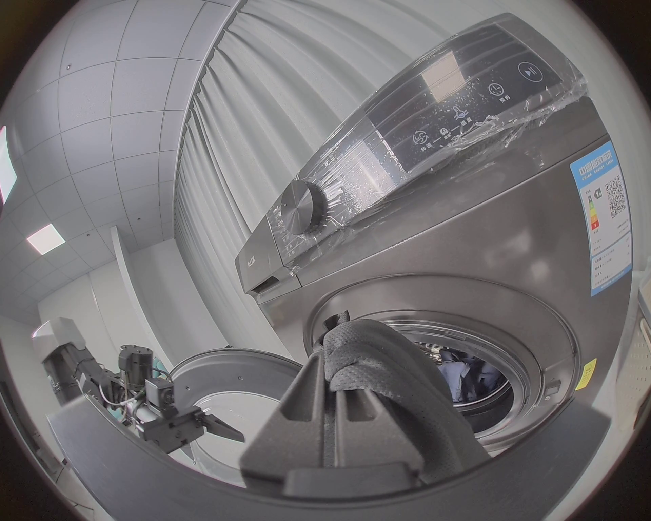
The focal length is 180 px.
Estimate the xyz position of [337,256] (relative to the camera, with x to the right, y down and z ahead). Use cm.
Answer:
(1.3, -0.4, 19.1)

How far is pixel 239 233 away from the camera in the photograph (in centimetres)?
129.9

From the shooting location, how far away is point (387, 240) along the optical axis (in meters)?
0.151

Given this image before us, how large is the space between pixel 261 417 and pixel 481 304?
430mm

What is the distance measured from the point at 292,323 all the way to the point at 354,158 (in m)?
0.293

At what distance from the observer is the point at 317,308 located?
260 millimetres

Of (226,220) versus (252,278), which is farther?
(226,220)

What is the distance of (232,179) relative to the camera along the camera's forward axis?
1128 mm

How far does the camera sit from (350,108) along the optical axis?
56.9 cm

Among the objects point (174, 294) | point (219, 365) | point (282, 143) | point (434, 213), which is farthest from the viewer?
point (174, 294)

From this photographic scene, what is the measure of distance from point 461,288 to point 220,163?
1614mm

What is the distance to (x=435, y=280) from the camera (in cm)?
14.3

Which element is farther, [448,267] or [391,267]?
[391,267]

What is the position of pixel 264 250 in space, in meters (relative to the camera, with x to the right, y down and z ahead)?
(-0.099, -0.016, 0.275)

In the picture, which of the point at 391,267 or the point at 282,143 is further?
the point at 282,143

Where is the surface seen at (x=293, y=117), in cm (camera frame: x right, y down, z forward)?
(-15.6, -69.2, 70.5)

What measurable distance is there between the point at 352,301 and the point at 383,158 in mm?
164

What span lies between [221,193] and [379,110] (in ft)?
5.032

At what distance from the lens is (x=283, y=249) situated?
237 millimetres

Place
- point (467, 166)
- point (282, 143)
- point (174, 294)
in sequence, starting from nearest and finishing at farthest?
point (467, 166) → point (282, 143) → point (174, 294)

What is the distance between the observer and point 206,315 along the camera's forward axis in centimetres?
319.8

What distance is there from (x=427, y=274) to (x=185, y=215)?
3.135 m

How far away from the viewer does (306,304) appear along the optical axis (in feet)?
0.879
